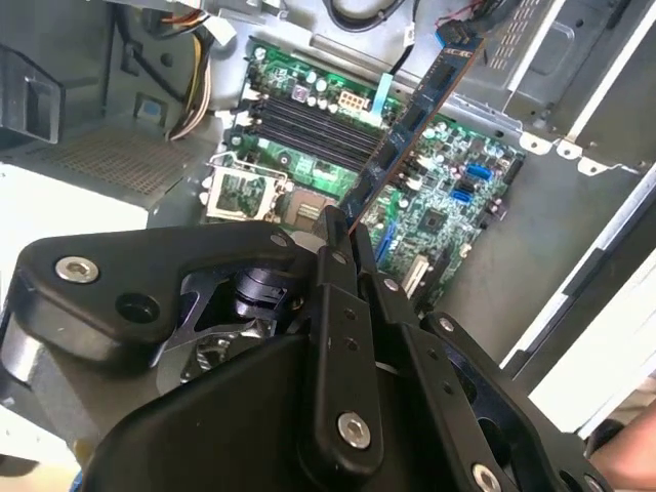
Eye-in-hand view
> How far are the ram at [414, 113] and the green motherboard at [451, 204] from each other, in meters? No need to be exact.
Roughly 0.23 m.
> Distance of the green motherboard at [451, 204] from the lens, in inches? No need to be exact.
Depth: 15 in.
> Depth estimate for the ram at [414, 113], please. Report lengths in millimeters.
It's about 149 mm away.
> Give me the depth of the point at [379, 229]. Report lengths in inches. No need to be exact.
15 in, roughly.
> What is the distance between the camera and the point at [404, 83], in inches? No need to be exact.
Approximately 13 in.
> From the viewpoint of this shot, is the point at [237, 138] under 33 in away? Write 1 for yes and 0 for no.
1
